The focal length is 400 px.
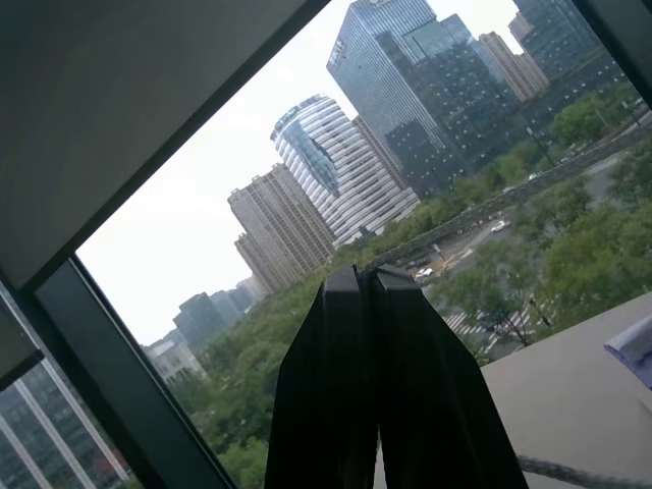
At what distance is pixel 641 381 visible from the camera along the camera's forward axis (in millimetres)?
341

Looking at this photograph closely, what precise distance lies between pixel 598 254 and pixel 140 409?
1.13 m

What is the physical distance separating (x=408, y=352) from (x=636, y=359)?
0.41 metres

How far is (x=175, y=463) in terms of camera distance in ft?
3.04

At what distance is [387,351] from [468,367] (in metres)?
0.01

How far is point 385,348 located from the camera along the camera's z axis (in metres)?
0.07

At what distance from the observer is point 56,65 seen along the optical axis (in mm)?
835

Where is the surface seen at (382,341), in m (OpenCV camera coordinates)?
(0.010, 0.017, 0.072)

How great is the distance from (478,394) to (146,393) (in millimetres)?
1065

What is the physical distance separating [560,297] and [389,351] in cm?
102.9

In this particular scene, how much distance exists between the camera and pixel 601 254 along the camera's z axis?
0.91 metres

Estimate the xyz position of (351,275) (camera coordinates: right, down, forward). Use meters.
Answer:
(0.006, 0.007, 0.091)

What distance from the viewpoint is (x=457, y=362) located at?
0.07 m

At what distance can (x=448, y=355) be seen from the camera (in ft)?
0.21

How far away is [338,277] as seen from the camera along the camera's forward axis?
0.291 feet

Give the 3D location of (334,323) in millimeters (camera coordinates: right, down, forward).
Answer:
(2, 14, 71)

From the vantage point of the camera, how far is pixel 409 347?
66mm
